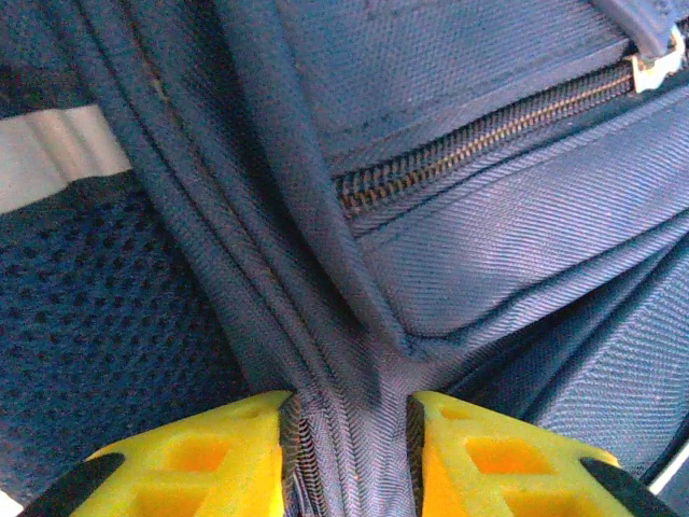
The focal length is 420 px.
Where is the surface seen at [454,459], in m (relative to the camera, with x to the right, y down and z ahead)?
(0.016, 0.030, 0.062)

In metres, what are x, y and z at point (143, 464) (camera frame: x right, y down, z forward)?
(-0.029, 0.030, 0.060)

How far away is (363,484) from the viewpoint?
0.322 ft

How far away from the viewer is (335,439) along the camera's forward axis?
0.092 meters

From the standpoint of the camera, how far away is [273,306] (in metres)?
0.082

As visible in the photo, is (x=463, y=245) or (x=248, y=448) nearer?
(x=248, y=448)

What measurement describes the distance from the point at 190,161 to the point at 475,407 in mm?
69

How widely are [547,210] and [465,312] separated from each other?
0.096 feet

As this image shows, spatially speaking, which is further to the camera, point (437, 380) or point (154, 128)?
point (437, 380)

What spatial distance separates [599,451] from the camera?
0.064 meters

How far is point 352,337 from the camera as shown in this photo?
9.0 centimetres

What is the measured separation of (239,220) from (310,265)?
1.6 centimetres

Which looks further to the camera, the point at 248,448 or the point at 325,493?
the point at 325,493

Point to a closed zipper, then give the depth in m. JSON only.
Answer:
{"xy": [484, 136], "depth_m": 0.086}

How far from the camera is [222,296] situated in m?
0.082

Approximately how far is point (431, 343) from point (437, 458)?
31 mm

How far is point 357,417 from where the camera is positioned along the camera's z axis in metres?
0.093

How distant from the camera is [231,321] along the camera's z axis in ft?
0.278
